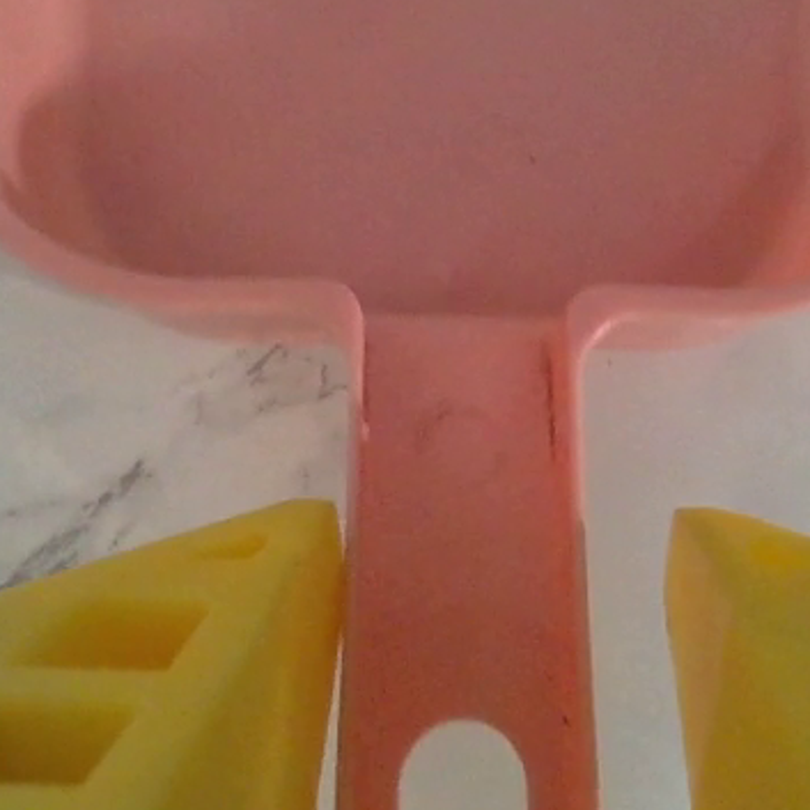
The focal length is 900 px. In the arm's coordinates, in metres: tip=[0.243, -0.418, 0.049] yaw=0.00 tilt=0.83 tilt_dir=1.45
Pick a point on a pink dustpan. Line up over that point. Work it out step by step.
Pink dustpan: pixel (515, 51)
Going straight down, the gripper lands at: (508, 551)
Error right in the picture ≈ 0.005 m
Error up in the picture ≈ 0.081 m
Picture right, in the arm's axes = (cos(yaw), sin(yaw)) = (cos(0.00), sin(0.00)) = (1.000, 0.000)
Picture up, in the arm's axes = (-sin(yaw), cos(yaw)) = (0.000, 1.000)
Move = error right · picture right + error up · picture up = 0.005 · (1.000, 0.000) + 0.081 · (0.000, 1.000) = (0.005, 0.081) m
New position = tip + move = (0.243, -0.418) + (0.005, 0.081) = (0.248, -0.337) m
Length of the move = √(0.005² + 0.081²) = 0.081 m
Lined up before the move (within 0.02 m)? 0.081 ≥ 0.02, so no
